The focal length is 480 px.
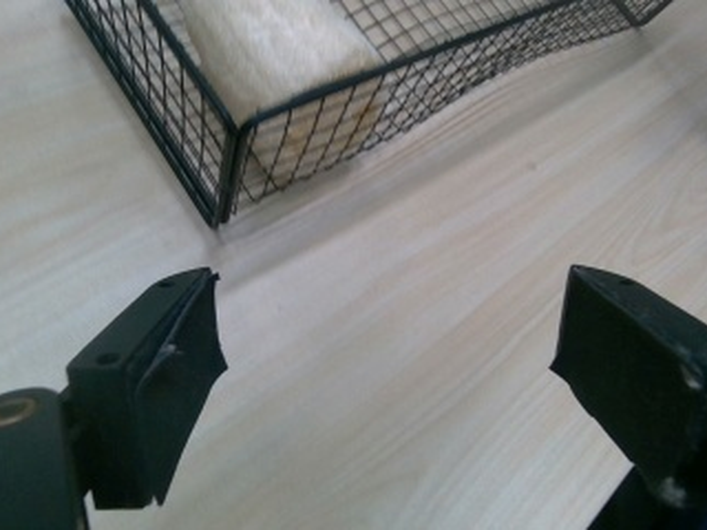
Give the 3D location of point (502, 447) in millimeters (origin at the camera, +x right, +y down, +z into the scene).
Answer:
(68, 83, 219)

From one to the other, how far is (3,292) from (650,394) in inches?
7.90

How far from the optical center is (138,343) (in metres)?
0.069

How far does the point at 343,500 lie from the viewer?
189 millimetres

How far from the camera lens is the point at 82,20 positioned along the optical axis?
0.215 m

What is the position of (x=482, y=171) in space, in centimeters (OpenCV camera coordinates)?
(7.2, -5.3, 27.0)

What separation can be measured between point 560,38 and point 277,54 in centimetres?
24.6

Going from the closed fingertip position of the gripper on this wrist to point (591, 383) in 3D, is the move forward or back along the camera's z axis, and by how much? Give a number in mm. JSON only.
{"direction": "back", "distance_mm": 26}

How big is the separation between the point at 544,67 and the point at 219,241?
24.6cm

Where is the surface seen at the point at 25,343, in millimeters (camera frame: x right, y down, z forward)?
(-119, 28, 170)

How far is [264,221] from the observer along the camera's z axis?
216 mm

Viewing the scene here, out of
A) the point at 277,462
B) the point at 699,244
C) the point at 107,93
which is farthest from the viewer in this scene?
the point at 699,244

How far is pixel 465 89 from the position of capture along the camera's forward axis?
284 mm

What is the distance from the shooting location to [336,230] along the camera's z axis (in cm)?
22.7

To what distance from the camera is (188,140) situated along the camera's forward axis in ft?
0.703

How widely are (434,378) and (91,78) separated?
205mm

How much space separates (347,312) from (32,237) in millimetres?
131

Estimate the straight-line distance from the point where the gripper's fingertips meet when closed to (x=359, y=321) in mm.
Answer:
104

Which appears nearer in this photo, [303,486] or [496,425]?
[303,486]

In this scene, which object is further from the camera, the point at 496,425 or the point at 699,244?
the point at 699,244

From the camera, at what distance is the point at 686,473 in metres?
0.069

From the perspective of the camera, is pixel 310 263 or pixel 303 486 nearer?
pixel 303 486

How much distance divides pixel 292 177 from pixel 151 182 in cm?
6.2

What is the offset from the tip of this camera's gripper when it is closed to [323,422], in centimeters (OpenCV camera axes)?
(-1.9, 5.7, 8.2)

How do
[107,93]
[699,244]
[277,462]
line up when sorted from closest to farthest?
[277,462]
[107,93]
[699,244]

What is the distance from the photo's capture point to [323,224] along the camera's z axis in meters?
0.226

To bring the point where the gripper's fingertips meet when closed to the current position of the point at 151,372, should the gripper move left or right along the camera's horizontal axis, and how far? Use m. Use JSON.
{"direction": "left", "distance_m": 0.036}
